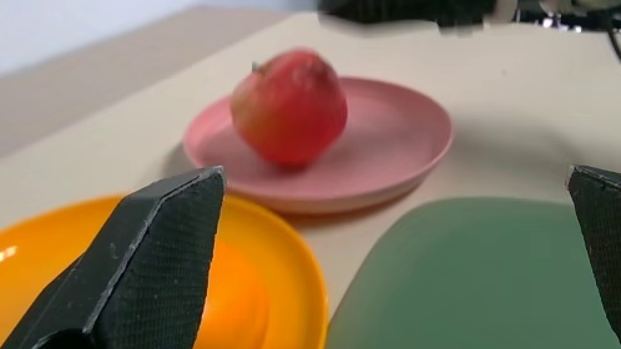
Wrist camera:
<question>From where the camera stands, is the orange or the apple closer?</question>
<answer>The orange is closer to the camera.</answer>
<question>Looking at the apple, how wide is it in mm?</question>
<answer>That'd be about 74 mm.</answer>
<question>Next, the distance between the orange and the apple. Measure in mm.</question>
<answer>The distance is about 151 mm.</answer>
